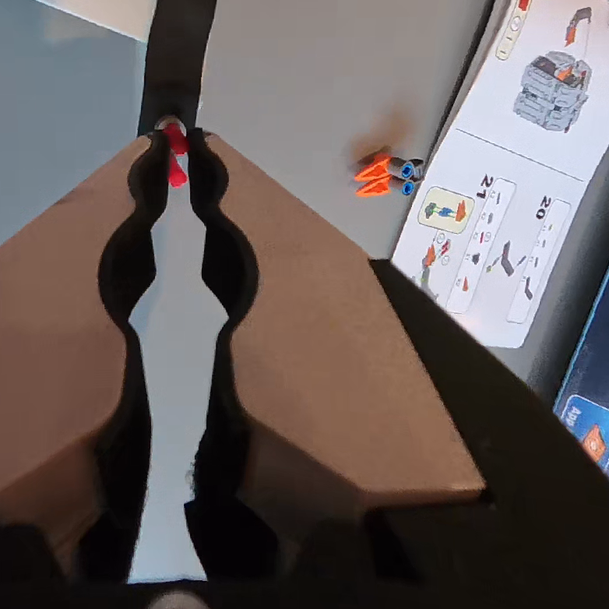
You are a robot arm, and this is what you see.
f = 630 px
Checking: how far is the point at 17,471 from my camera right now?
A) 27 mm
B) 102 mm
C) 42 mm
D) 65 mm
D)
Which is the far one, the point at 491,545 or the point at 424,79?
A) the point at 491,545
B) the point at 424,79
B)
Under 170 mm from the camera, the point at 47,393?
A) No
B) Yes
B)
